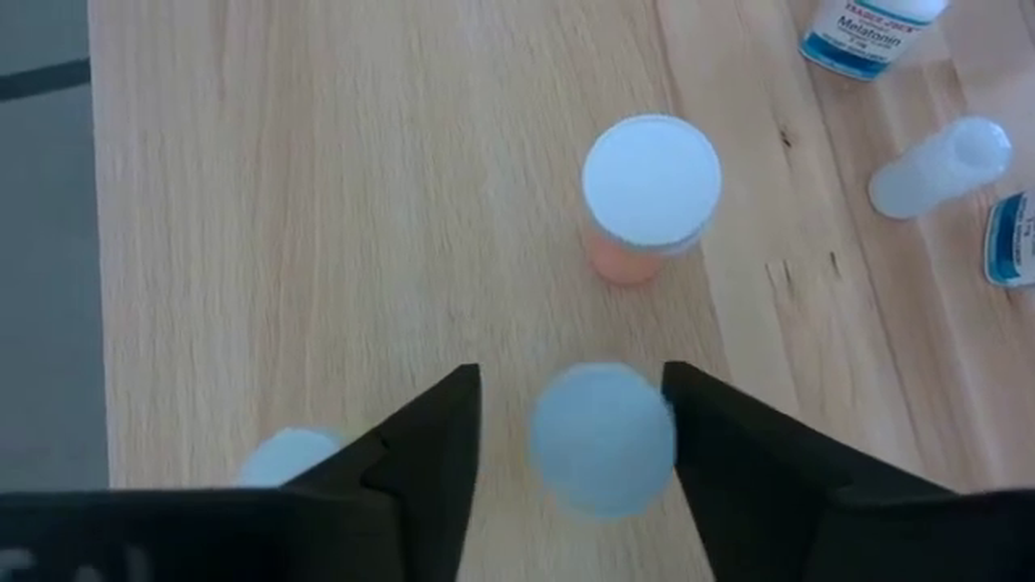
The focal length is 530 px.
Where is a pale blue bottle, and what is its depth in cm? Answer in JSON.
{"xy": [602, 437], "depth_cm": 9.3}
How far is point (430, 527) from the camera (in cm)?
7.0
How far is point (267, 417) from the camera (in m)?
0.161
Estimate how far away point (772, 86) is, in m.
0.312
